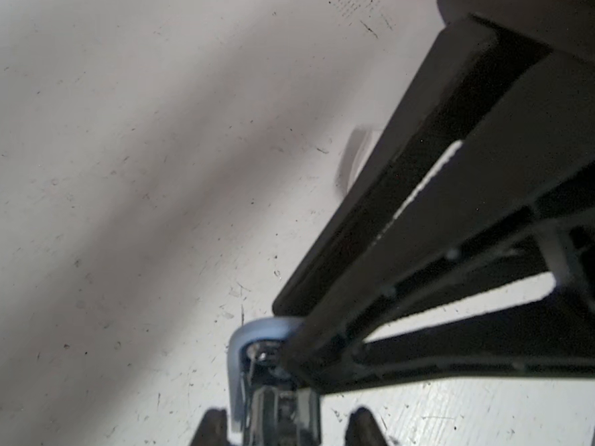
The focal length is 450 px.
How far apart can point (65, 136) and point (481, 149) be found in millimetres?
268

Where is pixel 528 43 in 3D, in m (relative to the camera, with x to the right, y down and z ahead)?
(0.042, -0.031, 0.082)

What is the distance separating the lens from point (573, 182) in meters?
0.071

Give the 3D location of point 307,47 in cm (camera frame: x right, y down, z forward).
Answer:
(0.8, -13.1, 34.8)

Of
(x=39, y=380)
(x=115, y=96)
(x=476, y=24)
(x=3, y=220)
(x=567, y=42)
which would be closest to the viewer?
(x=567, y=42)

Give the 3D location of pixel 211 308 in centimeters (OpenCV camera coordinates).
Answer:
(-4.9, 4.3, 26.1)

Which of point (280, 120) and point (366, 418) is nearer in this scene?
point (366, 418)

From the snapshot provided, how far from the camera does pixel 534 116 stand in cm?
7.2

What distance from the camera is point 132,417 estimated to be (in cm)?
23.4

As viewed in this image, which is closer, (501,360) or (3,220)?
(501,360)

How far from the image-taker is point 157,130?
11.50 inches

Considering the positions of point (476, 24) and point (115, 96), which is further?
point (115, 96)

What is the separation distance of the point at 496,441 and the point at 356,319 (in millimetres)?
223

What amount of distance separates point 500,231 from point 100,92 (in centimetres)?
28.4

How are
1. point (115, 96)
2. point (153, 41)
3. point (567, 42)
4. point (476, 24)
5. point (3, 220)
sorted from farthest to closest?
point (153, 41), point (115, 96), point (3, 220), point (476, 24), point (567, 42)

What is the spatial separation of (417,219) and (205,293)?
197mm

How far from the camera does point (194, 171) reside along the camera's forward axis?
0.945ft

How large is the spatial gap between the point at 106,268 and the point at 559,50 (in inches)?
9.49

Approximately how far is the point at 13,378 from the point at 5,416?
1.5 cm

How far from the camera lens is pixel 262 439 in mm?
98

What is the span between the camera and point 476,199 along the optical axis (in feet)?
0.248

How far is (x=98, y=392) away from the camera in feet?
0.766

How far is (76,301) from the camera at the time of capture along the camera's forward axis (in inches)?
9.66
